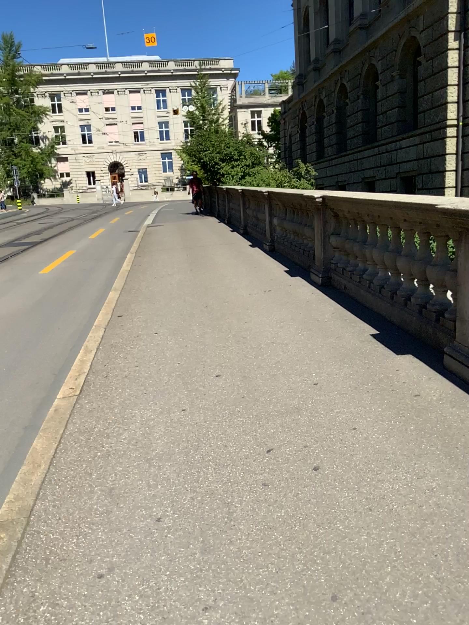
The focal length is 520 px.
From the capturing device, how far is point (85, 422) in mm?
3195

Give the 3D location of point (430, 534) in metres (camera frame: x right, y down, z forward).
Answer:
(0.74, 0.85, 1.97)

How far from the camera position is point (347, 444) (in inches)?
104

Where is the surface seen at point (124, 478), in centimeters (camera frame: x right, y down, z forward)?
(-54, 81, 252)

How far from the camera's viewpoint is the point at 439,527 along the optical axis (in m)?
2.00

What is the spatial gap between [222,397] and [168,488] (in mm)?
1006

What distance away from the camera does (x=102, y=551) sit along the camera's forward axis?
2021 millimetres

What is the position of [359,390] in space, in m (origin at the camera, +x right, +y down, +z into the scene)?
(0.77, 0.50, 3.22)

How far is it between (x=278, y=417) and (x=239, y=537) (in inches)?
40.6

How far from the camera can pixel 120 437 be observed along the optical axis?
295 cm

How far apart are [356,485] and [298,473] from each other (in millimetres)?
280

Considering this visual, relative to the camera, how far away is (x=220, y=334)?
182 inches

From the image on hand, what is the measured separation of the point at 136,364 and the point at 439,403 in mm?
2237

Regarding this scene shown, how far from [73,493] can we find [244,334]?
238 cm

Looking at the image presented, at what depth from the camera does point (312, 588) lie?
5.79 ft

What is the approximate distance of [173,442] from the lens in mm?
2842

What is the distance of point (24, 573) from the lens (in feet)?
6.41

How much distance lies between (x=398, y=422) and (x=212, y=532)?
123 centimetres
